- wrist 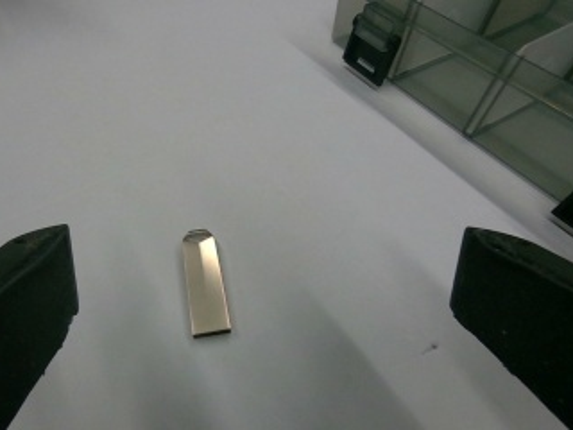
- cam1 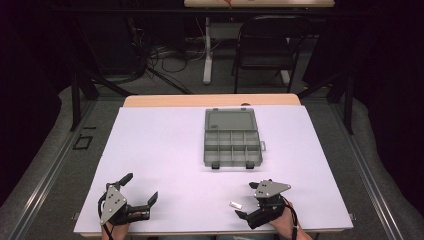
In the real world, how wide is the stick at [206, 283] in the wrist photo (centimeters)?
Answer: ~1.2 cm
